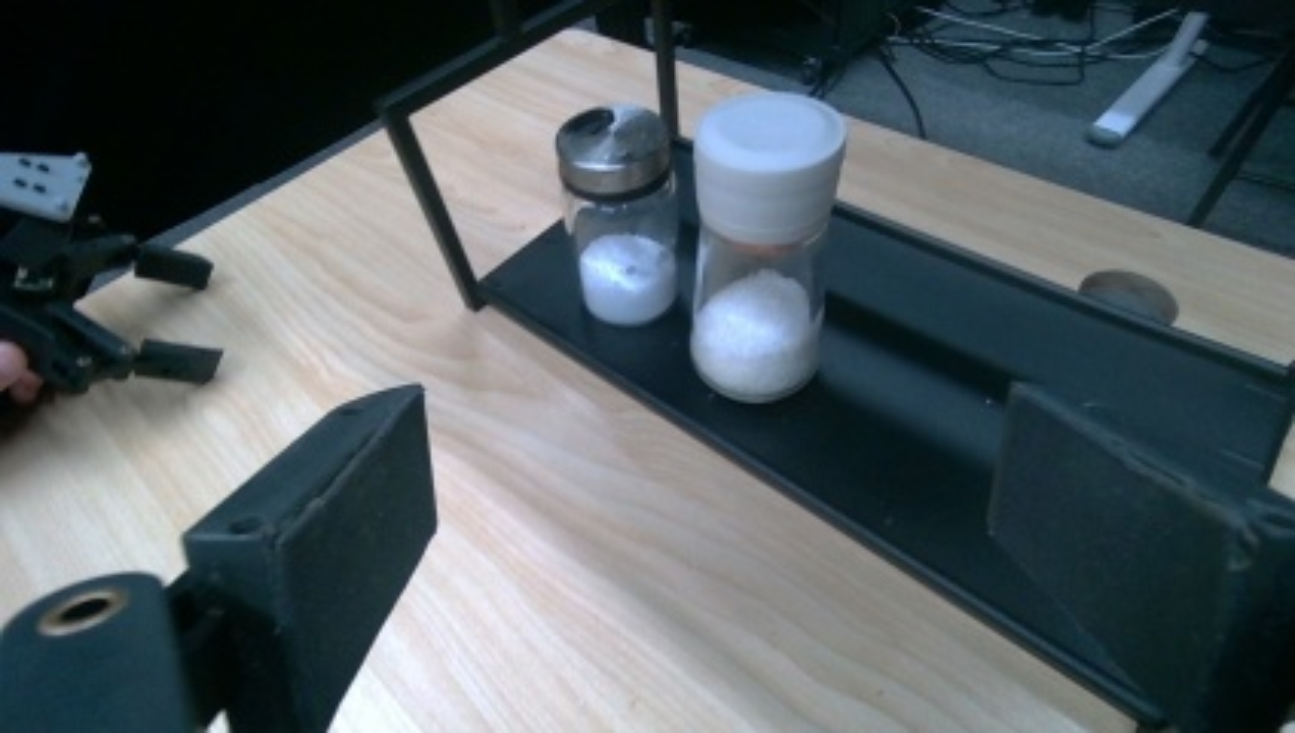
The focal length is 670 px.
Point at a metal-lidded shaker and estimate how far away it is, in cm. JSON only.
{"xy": [618, 215], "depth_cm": 31.3}
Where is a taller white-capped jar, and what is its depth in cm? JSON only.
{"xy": [758, 242], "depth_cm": 25.5}
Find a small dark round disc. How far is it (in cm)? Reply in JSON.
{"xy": [1125, 291], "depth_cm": 37.8}
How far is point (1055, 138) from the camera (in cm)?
153.9
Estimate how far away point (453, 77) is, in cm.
32.1
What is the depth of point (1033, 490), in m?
0.085
